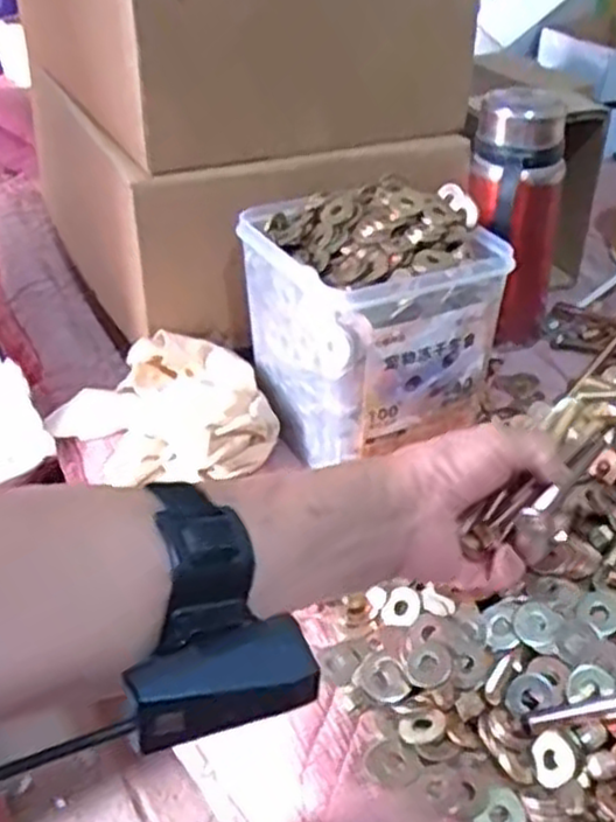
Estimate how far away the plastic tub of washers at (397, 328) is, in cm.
62.3
